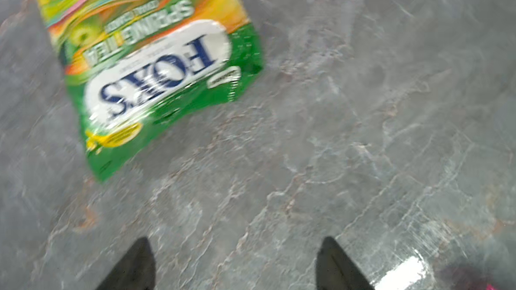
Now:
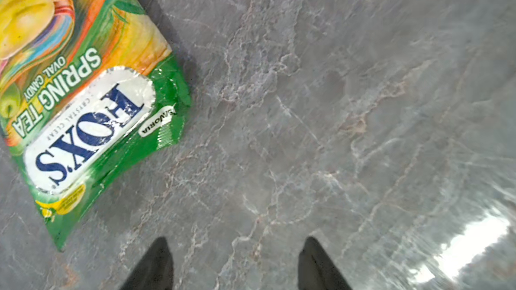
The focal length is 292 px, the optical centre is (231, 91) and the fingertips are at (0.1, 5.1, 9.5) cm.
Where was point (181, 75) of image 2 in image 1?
[257, 41]
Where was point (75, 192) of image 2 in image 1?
[129, 128]
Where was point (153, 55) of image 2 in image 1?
[236, 19]
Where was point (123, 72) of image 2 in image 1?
[211, 26]
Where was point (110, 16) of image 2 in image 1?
out of view
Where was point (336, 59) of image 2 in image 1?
[381, 56]
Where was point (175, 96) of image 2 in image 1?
[244, 59]
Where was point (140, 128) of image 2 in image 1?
[208, 80]
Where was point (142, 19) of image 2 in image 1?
out of view
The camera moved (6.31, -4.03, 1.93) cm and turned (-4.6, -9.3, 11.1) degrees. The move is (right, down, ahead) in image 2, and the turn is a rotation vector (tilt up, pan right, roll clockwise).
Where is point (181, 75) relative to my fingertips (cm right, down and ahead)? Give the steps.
In image 1: (257, 41)
Lens distortion: small
Without the rotation = (257, 41) rotated by (4.6, 9.3, -11.1) degrees = (293, 6)
Parallax in x = 293 - 181 = 112 px
Pixels from centre = 293 - 231 = 62 px
Depth = (focal length × move right - pixels from centre × move ahead) / parallax = (292 × 6.31 - 62 × 1.93) / 112 = (1842.52 - 119.66) / 112 = 1722.86 / 112 = 15.4 cm
Right of the camera = (x - centre x) × depth / focal length = (181 - 231) × 15.4 / 292 = -2.6 cm
Down from the camera = (y - centre y) × depth / focal length = (75 - 91) × 15.4 / 292 = -0.8 cm
Offset = (right, down, depth) - fingertips = (-2.6, -0.8, 15.4) - (0.1, 5.1, 9.5) = (-2.7, -5.9, 5.9) cm
Would closing now pinch that exact spot? no
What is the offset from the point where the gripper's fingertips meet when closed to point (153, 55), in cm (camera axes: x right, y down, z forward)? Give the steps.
In image 1: (236, 19)
Lens distortion: small
Without the rotation = (236, 19) rotated by (4.6, 9.3, -11.1) degrees = (267, -12)
Parallax in x = 267 - 153 = 114 px
Pixels from centre = 267 - 231 = 36 px
Depth = (focal length × move right - pixels from centre × move ahead) / parallax = (292 × 6.31 - 36 × 1.93) / 114 = (1842.52 - 69.48) / 114 = 1773.04 / 114 = 15.6 cm
Right of the camera = (x - centre x) × depth / focal length = (153 - 231) × 15.6 / 292 = -4.2 cm
Down from the camera = (y - centre y) × depth / focal length = (55 - 91) × 15.6 / 292 = -1.9 cm
Offset = (right, down, depth) - fingertips = (-4.2, -1.9, 15.6) - (0.1, 5.1, 9.5) = (-4.3, -7.0, 6.1) cm
Would closing now pinch that exact spot? no
